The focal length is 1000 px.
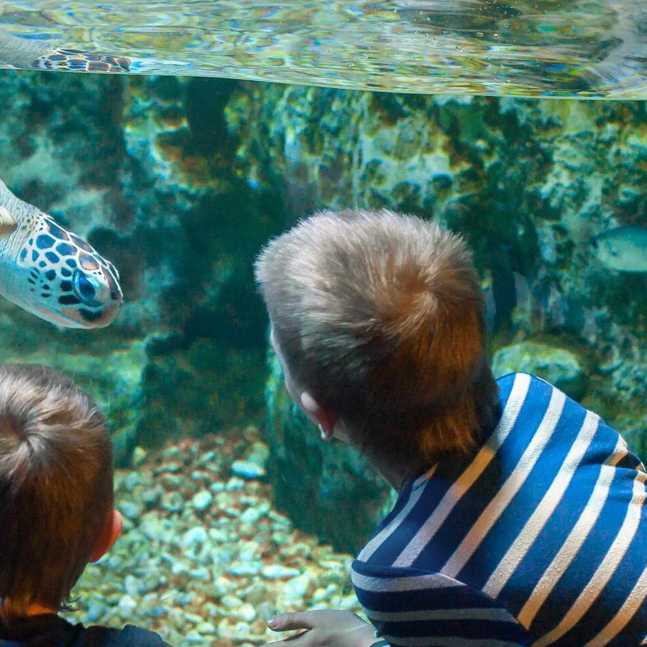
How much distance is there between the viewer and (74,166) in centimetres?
300

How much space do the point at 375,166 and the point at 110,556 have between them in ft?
4.09

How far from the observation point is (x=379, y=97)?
9.01 feet

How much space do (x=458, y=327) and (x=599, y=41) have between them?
138 cm

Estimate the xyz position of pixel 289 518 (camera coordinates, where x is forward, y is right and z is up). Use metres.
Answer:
(2.75, -0.10, -0.52)

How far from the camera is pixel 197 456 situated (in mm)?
2899

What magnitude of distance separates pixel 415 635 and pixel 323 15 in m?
1.52

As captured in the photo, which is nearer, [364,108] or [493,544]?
[493,544]

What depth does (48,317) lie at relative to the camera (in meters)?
2.67

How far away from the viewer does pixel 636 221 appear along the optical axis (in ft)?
8.74

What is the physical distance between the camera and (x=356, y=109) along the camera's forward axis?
280 centimetres

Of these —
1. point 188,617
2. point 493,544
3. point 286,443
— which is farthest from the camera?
point 286,443

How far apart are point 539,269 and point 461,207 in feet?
0.84

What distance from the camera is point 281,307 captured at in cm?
143

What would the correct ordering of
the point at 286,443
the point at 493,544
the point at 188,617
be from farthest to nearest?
the point at 286,443
the point at 188,617
the point at 493,544

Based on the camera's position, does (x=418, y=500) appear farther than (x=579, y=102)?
No

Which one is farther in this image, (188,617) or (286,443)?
(286,443)

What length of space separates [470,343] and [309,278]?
24 centimetres

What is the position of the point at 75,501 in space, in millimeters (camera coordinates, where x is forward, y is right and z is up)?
(1227, -305, -219)

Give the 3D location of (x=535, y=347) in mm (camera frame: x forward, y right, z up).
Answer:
(2673, 535, -56)

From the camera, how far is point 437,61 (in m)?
2.48

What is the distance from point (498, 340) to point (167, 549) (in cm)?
102

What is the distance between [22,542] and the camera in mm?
1202
